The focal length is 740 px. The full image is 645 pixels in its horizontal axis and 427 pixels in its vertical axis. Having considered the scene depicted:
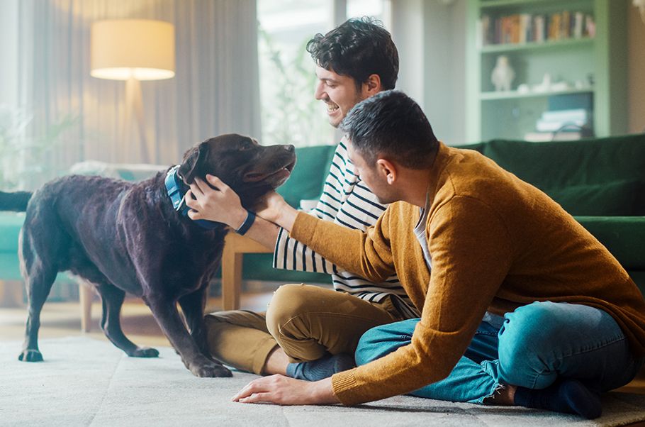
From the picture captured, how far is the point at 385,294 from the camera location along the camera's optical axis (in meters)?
1.80

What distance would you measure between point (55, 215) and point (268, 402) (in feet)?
3.17

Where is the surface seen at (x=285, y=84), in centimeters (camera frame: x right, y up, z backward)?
(-28, 98, -565)

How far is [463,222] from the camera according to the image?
1258mm

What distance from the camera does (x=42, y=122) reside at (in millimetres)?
4289

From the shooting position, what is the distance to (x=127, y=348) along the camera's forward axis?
7.39 ft

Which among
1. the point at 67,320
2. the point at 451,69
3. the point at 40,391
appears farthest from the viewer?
the point at 451,69

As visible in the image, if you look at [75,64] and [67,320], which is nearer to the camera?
[67,320]

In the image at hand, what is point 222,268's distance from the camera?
106 inches

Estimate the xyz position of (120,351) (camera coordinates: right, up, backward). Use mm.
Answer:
(-644, -439, -2352)

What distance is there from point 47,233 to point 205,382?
2.25 feet

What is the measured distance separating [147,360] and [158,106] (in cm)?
300

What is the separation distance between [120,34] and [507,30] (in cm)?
279

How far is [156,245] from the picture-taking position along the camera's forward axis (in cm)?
186

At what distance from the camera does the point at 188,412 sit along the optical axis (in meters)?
1.45

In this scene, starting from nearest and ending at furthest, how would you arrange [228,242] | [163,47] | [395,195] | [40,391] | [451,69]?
[395,195] < [40,391] < [228,242] < [163,47] < [451,69]

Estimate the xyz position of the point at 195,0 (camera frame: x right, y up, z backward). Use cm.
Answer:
(-85, 143, -498)

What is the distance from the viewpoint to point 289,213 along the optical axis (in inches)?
67.0

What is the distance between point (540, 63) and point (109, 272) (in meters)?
4.28

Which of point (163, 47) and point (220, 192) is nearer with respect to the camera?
point (220, 192)

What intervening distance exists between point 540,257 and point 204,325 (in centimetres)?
100

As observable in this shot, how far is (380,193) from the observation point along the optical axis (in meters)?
1.41

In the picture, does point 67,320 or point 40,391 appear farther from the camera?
point 67,320
